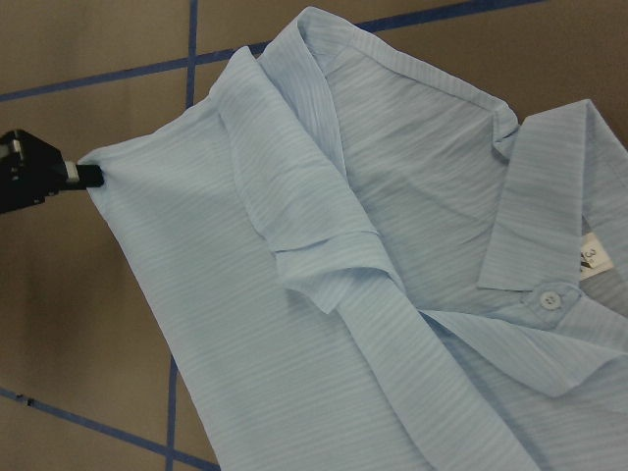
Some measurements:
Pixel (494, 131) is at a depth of 31.6 centimeters.
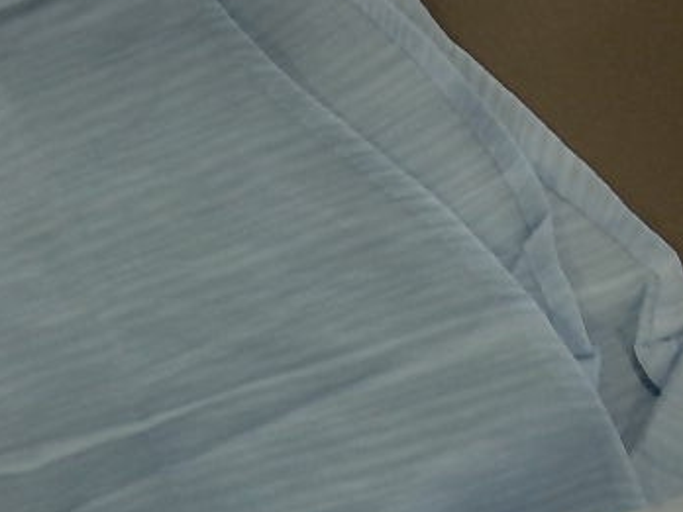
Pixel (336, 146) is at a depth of 29.4 centimeters.
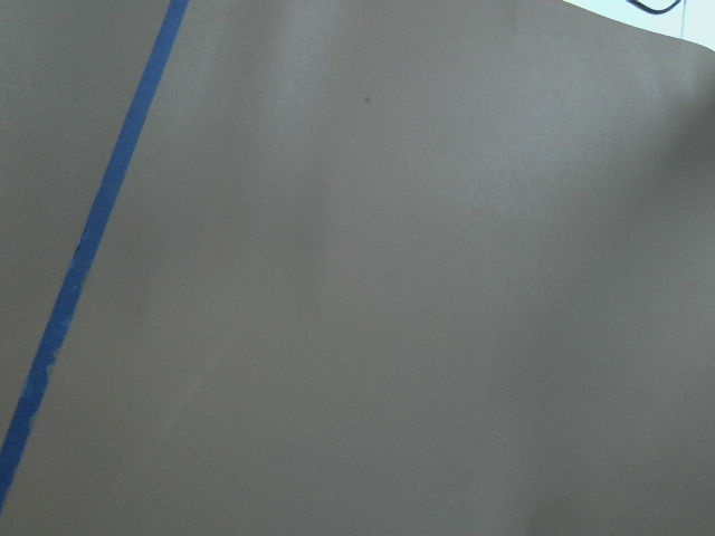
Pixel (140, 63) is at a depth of 29.1 centimeters.
